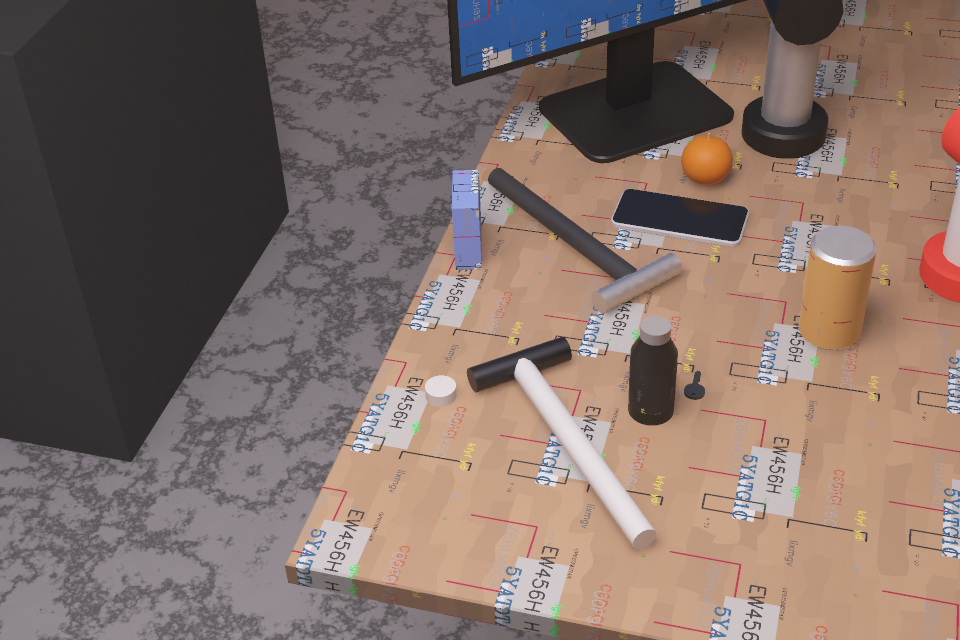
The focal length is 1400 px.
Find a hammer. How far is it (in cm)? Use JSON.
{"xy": [590, 247], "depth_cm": 160.3}
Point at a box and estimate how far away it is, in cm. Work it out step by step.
Pixel: (466, 219)
Edge pixels: (464, 170), (468, 269)
Size in pixels = sqrt((468 - 464)^2 + (269 - 170)^2) = 99 px
Real size ≈ 11.4 cm
Depth = focal length * real size / size in pixels = 1400 * 11.4 / 99 = 161.2 cm
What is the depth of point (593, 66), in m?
1.951
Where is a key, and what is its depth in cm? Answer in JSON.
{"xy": [695, 388], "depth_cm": 144.9}
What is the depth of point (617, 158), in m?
1.770
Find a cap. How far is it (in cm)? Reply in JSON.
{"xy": [440, 391], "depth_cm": 144.4}
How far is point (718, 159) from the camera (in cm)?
168.7
